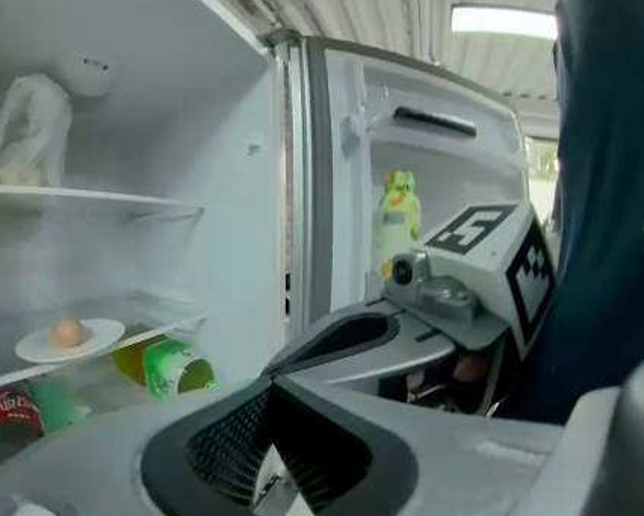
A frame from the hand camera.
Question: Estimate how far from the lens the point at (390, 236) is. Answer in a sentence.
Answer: Relative to the camera, the point at (390, 236) sits at a depth of 0.270 m.

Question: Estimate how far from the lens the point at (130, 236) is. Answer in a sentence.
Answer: Relative to the camera, the point at (130, 236) sits at a depth of 0.463 m.

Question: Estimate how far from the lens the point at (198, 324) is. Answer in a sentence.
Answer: Relative to the camera, the point at (198, 324) sits at a depth of 0.398 m.

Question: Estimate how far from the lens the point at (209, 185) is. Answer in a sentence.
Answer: Relative to the camera, the point at (209, 185) sits at a depth of 0.372 m.

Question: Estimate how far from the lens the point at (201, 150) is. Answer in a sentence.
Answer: Relative to the camera, the point at (201, 150) sits at a depth of 0.374 m.

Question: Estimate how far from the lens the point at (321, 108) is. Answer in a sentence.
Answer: Relative to the camera, the point at (321, 108) sits at a depth of 0.299 m.

